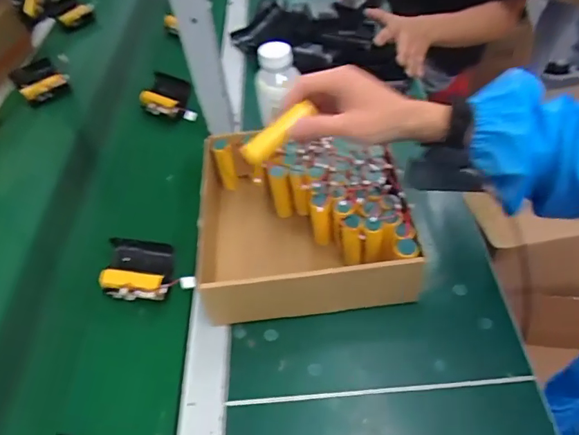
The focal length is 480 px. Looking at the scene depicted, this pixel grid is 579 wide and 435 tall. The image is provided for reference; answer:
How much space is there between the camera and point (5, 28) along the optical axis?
977mm

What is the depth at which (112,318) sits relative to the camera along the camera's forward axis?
62.1 cm

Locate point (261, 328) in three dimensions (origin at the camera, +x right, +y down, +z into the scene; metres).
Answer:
(-0.031, 0.120, 0.517)

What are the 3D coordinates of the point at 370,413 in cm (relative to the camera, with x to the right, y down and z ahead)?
(7.6, 18.3, 44.5)

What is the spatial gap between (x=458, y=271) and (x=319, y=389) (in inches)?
8.31

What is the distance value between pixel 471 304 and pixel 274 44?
395mm

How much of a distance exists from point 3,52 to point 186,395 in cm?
89.3

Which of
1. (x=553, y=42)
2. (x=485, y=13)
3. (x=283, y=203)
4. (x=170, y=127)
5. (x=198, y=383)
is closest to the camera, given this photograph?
(x=198, y=383)

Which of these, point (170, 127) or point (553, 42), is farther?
point (553, 42)

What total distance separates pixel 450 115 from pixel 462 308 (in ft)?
0.684

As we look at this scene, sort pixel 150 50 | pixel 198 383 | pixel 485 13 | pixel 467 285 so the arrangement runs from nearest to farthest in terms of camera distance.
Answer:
pixel 198 383 < pixel 467 285 < pixel 485 13 < pixel 150 50

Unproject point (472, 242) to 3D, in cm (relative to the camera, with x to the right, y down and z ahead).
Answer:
(22.7, 3.1, 58.8)

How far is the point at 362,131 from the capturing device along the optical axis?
0.433 meters

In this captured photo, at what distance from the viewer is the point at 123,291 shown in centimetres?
54.9

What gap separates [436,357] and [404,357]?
3.1cm

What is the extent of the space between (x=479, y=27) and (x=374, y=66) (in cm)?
28.9

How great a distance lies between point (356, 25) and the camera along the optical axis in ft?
2.850

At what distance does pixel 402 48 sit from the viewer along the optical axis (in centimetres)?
78.6

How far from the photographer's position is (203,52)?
0.635 m

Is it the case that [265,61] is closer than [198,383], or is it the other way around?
[198,383]

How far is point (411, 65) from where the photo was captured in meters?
0.783

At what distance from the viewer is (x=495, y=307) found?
0.506 m

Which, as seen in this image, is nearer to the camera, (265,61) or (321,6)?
(265,61)
